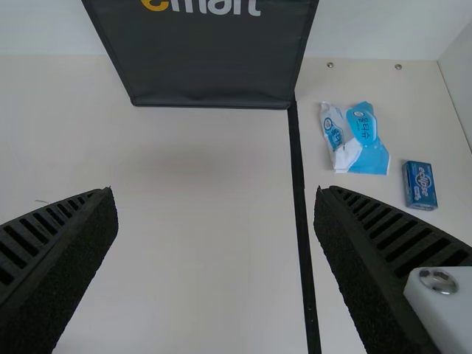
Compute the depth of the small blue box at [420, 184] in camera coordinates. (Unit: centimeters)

45.6 centimeters

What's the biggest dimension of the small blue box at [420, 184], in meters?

0.081 meters

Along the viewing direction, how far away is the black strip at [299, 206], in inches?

18.0 inches

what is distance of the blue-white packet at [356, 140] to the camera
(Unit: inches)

17.3 inches

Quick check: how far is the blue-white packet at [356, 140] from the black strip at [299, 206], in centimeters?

13.2 centimeters

